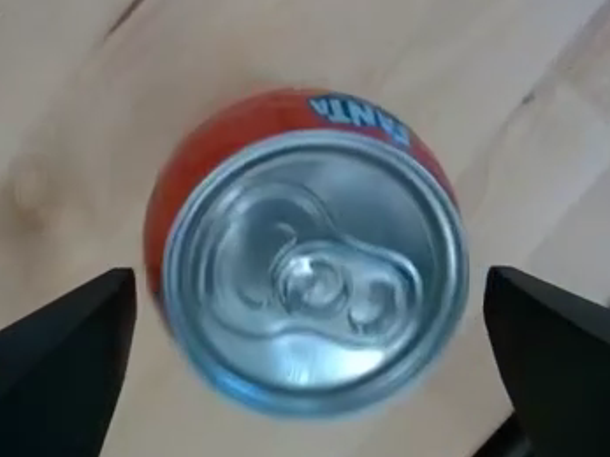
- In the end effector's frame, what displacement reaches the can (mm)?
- right: 1 mm / up: 6 mm / forward: 8 mm
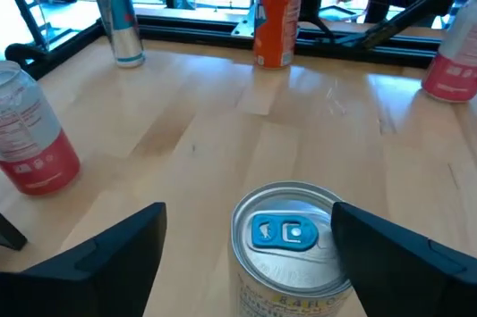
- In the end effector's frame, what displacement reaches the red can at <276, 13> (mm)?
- right: 67 mm / up: 116 mm / forward: 353 mm
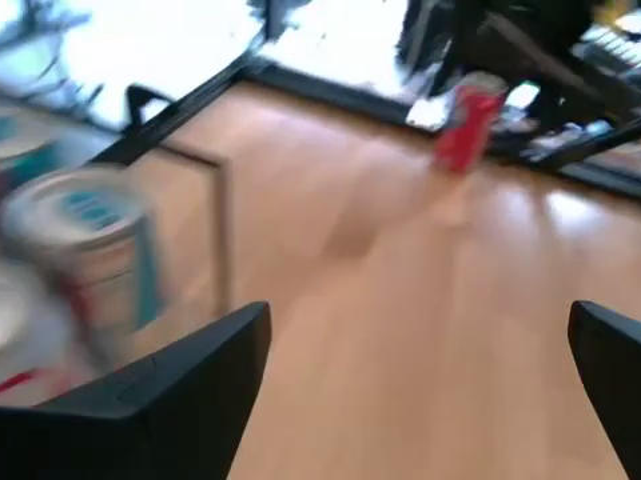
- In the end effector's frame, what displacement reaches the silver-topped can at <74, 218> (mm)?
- left: 139 mm / up: 4 mm / forward: 79 mm
